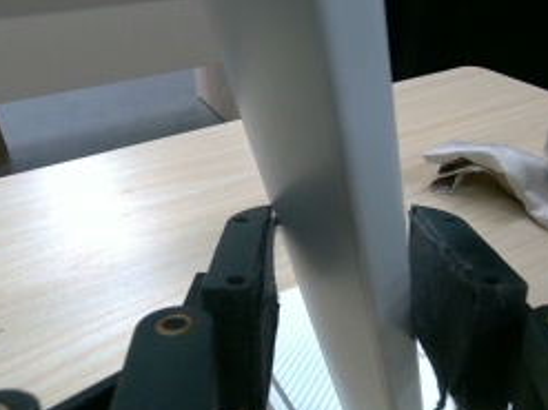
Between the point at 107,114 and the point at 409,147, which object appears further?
the point at 107,114

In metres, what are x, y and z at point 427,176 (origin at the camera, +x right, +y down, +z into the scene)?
(0.138, -0.026, 0.424)

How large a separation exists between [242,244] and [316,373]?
168 millimetres

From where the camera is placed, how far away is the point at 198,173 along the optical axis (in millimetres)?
445

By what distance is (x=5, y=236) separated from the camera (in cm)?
38.1

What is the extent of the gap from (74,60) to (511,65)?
51.57 inches

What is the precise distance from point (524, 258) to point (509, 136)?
203mm

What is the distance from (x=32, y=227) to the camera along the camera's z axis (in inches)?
15.31

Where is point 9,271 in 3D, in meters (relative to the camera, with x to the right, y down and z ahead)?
(-0.183, 0.046, 0.344)

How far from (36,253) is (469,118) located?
1.448 feet

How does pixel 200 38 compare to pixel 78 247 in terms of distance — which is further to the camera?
pixel 200 38

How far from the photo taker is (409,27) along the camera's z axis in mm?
1509

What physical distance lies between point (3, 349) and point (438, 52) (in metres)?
1.550

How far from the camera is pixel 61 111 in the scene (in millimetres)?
2301

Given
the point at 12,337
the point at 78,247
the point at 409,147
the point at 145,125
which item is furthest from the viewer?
the point at 145,125

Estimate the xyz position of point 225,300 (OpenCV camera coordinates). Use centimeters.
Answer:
(-0.7, 1.4, 7.3)

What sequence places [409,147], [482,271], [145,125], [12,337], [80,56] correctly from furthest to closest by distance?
1. [145,125]
2. [80,56]
3. [409,147]
4. [12,337]
5. [482,271]

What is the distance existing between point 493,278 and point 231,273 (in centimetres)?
4.1

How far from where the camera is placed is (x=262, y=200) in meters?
0.405

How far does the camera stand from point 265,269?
0.272 ft

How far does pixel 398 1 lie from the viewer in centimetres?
150.1

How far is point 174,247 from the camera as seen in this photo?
14.10 inches

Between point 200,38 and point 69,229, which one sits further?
point 200,38
